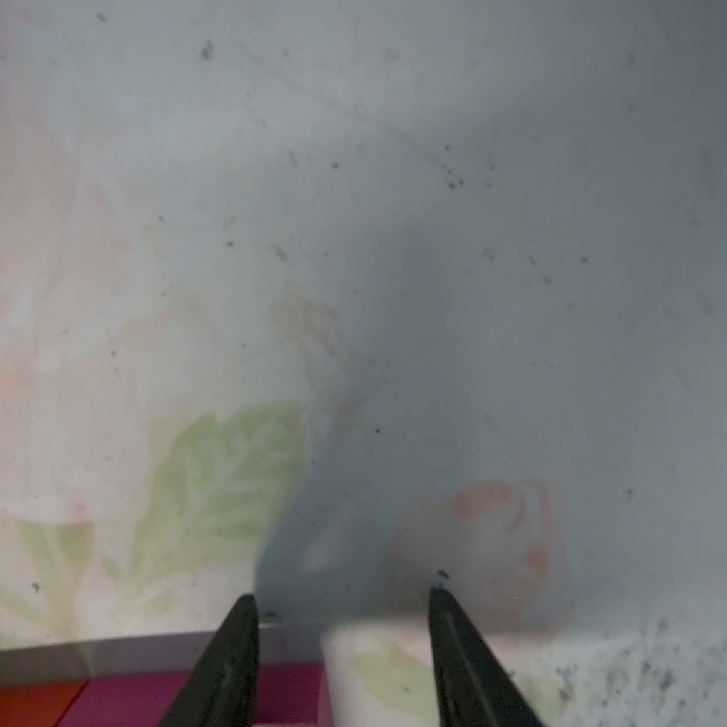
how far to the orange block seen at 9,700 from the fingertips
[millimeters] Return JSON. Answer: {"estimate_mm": 85}
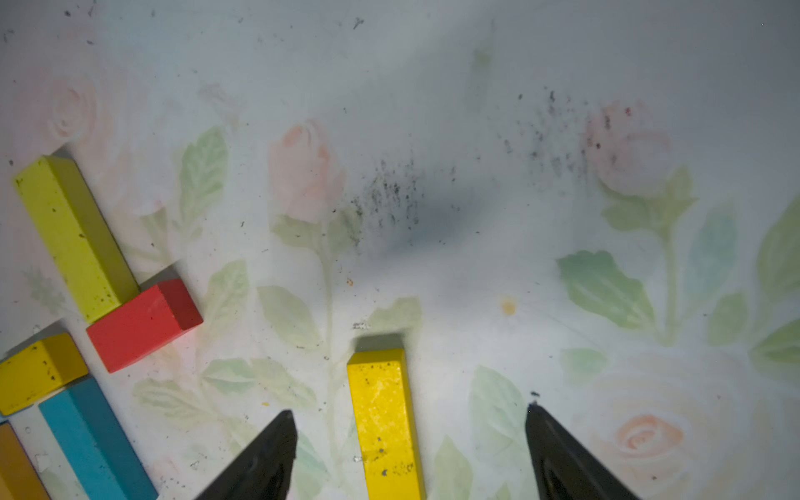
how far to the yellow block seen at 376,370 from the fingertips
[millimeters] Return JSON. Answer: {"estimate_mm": 53}
